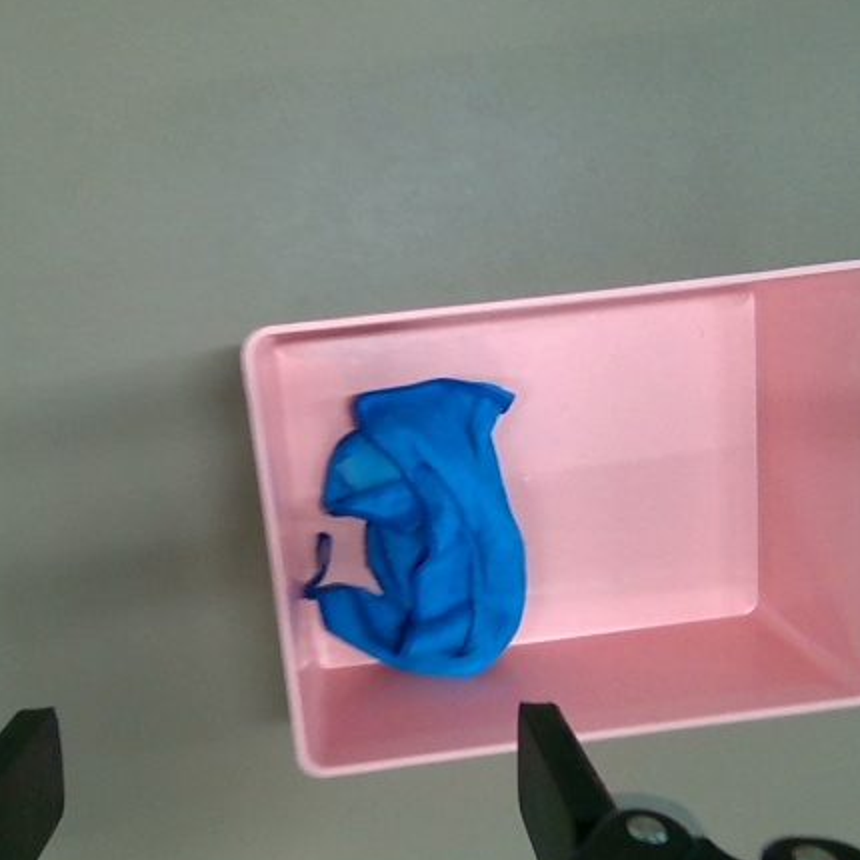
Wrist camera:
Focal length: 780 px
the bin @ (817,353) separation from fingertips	40.4 centimetres.
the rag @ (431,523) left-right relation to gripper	Right.
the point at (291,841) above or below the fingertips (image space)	Below.
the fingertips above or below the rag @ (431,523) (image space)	Below.
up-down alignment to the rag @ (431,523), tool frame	Down: 2.6 centimetres.
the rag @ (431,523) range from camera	46.2 centimetres.
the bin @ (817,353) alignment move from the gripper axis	Right: 28.3 centimetres, then up: 7.5 centimetres.
